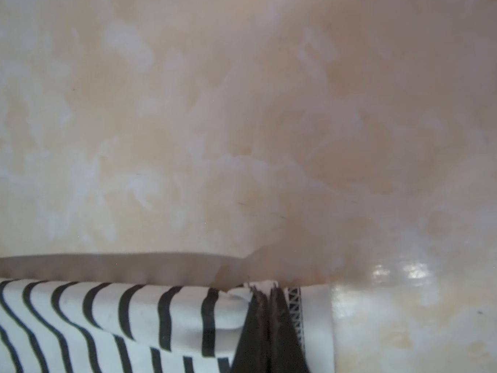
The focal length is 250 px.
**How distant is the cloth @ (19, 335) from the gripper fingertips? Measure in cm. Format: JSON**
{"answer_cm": 14.4}

